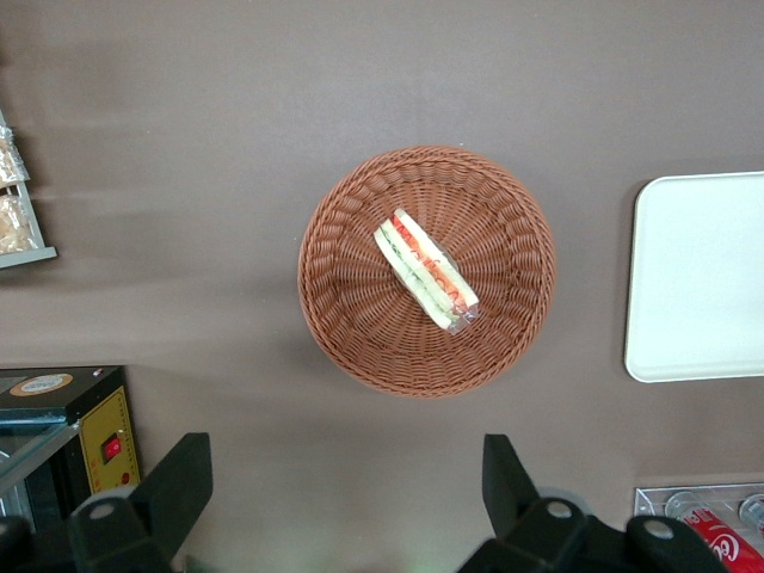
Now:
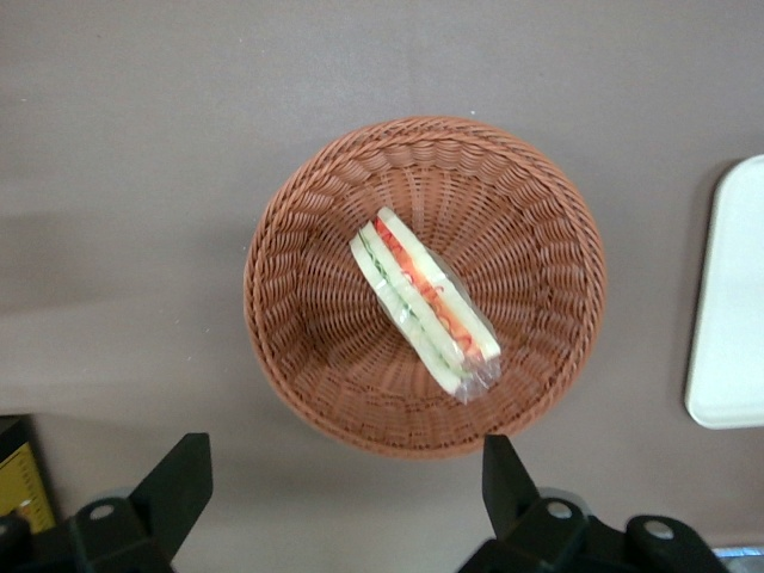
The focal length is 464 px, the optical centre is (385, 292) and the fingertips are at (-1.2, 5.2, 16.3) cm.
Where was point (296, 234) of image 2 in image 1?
[335, 227]
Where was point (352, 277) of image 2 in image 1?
[374, 259]
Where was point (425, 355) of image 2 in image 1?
[427, 304]
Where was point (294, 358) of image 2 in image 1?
[330, 319]
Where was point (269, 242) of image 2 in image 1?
[318, 231]
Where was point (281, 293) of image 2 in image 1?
[322, 269]
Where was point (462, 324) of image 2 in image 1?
[452, 282]
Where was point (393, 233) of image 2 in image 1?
[405, 225]
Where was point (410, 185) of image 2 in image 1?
[416, 194]
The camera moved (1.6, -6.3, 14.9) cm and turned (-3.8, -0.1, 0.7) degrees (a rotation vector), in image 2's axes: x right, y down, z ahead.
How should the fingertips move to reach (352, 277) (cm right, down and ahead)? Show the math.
In image 1: (374, 259)
Lens distortion: small
Corrected for the turn = (374, 259) rotated by (3.8, 0.1, -0.7) degrees = (374, 228)
Disparity in y = 228 − 277 = -49 px
Pixels from centre = 228 − 292 = -64 px
Depth = (focal length × move down − pixels from centre × move ahead) / disparity = (464 × (-6.3) − (-64) × 14.9) / (-49) = (-2923.2 − (-953.6)) / (-49) = -1969.6 / (-49) = 40.2 cm
Right of the camera = (x − centre x) × depth / focal length = (352 − 385) × 40.2 / 464 = -2.9 cm
Down from the camera = (y − centre y) × depth / focal length = (277 − 292) × 40.2 / 464 = -1.3 cm
From the fingertips = (right, down, depth) − fingertips = (-2.9, -1.3, 40.2) − (-1.2, 5.2, 16.3) = (-1.7, -6.5, 23.9) cm
Is that point where the fingertips would close? no
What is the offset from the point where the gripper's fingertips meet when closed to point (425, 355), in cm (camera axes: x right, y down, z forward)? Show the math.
In image 1: (427, 304)
Lens distortion: small
Corrected for the turn = (427, 304) rotated by (3.8, 0.1, -0.7) degrees = (428, 273)
Disparity in y = 273 − 355 = -82 px
Pixels from centre = 273 − 292 = -19 px
Depth = (focal length × move down − pixels from centre × move ahead) / disparity = (464 × (-6.3) − (-19) × 14.9) / (-82) = (-2923.2 − (-283.1)) / (-82) = -2640.1 / (-82) = 32.2 cm
Right of the camera = (x − centre x) × depth / focal length = (425 − 385) × 32.2 / 464 = 2.8 cm
Down from the camera = (y − centre y) × depth / focal length = (355 − 292) × 32.2 / 464 = 4.4 cm
From the fingertips = (right, down, depth) − fingertips = (2.8, 4.4, 32.2) − (-1.2, 5.2, 16.3) = (4.0, -0.8, 15.9) cm
Is that point where the fingertips would close? no
